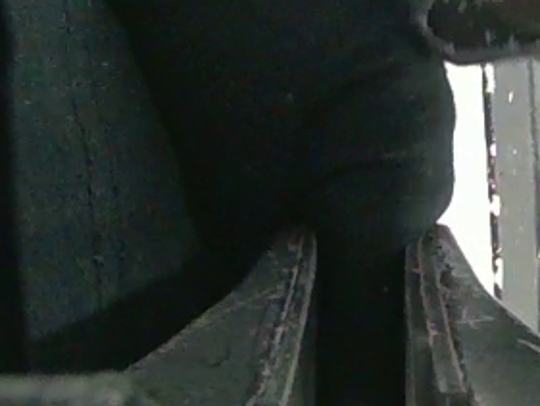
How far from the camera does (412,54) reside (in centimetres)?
12.6

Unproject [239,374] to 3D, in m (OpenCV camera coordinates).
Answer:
(-0.003, 0.016, 0.080)

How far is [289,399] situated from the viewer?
0.072m

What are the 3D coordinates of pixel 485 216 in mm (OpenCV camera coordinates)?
(77, 5, 289)

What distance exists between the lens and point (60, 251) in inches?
4.58

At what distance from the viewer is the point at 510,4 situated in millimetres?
118

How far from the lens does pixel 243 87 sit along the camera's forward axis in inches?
4.99

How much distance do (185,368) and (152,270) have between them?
0.152ft

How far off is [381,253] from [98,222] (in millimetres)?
41

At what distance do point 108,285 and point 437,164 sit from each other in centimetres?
5.2

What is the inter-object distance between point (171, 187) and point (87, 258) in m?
0.019

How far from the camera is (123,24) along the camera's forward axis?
128 mm

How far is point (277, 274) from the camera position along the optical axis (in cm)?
11.1

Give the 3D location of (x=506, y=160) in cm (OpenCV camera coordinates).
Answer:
(9.0, -1.6, 30.5)

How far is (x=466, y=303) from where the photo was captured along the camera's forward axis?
0.099m

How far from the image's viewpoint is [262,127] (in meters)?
0.128
